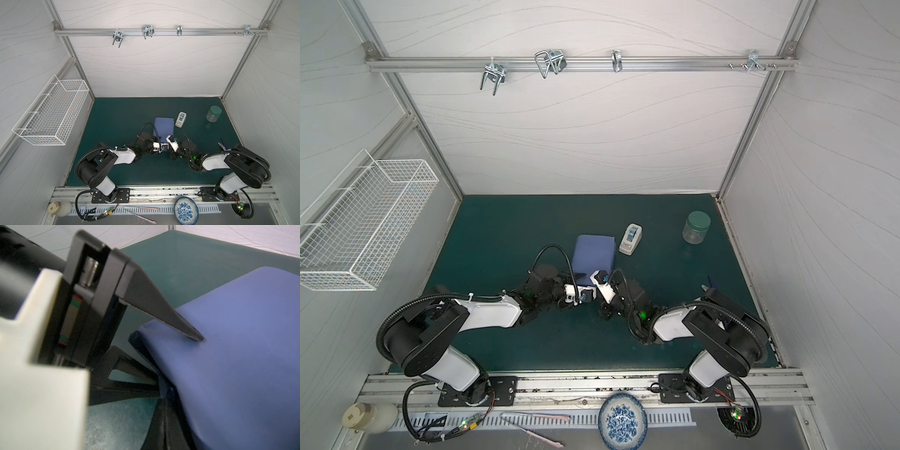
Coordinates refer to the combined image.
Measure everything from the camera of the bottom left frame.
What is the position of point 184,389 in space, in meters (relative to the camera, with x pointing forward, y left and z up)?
(0.089, -0.025, -0.035)

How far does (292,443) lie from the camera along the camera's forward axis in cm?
6.5

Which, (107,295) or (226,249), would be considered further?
(226,249)

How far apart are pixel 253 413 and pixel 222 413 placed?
0.062 ft

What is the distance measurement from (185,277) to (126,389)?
1.015 feet

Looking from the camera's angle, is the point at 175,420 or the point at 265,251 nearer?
the point at 175,420

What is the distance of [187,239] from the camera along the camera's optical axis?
19.67 inches

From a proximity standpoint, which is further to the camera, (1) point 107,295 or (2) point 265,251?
(2) point 265,251

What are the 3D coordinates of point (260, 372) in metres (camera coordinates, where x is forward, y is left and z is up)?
(0.088, -0.084, -0.025)

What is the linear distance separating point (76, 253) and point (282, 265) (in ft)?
1.525

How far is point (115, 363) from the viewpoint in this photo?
0.127 meters

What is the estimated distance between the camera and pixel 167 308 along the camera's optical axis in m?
0.087

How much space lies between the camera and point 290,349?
0.310 ft

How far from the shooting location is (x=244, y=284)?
0.154 metres

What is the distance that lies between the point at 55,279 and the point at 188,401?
103mm

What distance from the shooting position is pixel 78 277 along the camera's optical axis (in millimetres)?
78

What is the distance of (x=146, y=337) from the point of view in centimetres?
12.7
